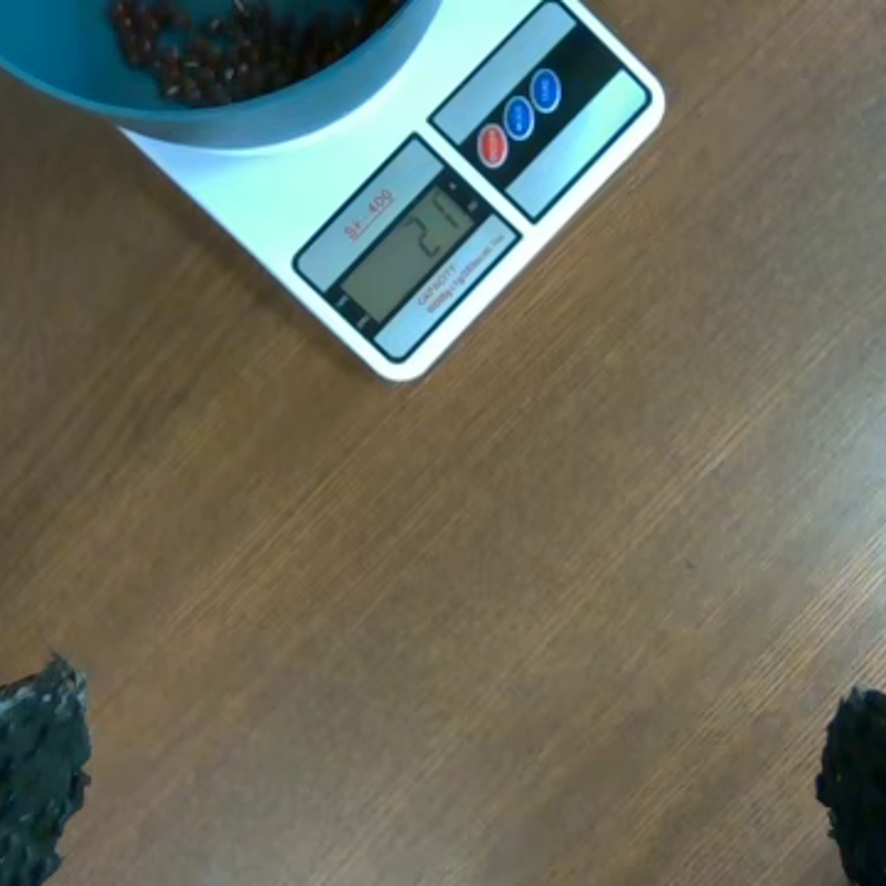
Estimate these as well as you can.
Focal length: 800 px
in my own camera frame should I move up or down so I'm pointing straight at the white scale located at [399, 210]
a. up
b. down

a

Looking at this frame, should the TCP go left to align with the white scale?
a. Yes
b. No

a

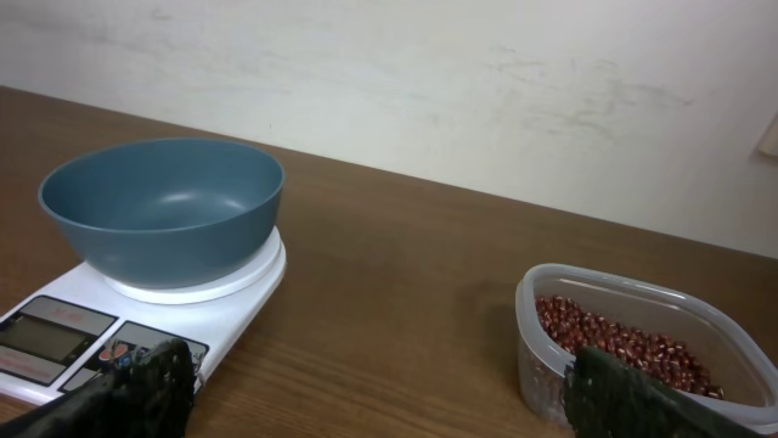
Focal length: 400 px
Looking at this frame, should the TCP go left to align with the white scale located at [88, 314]?
a. Yes
b. No

a

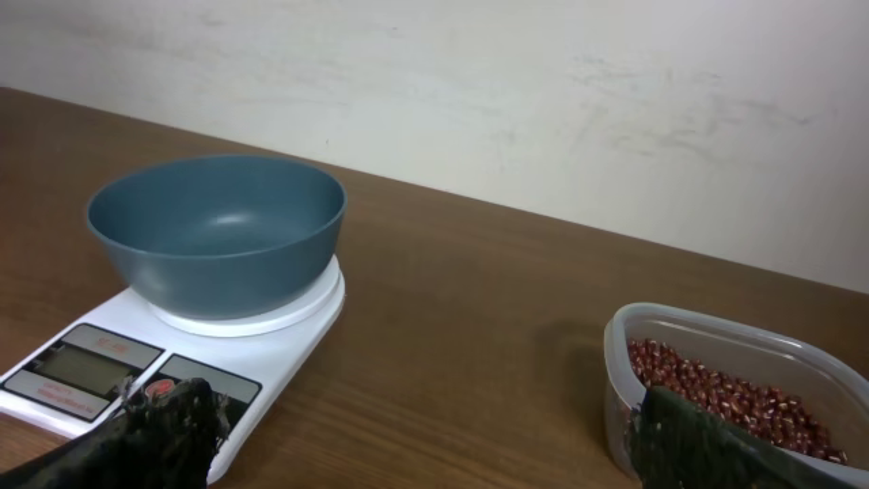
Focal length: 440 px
Looking at this frame, should the TCP go left to align with the white scale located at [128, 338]?
a. No
b. Yes

b

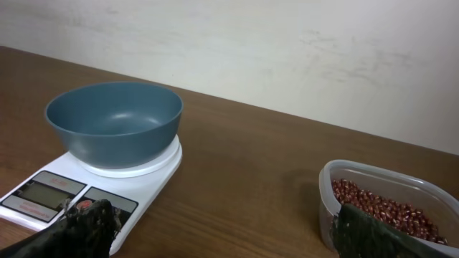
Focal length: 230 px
Looking at this frame, should the TCP go left to align with the white scale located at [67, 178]?
a. No
b. Yes

b

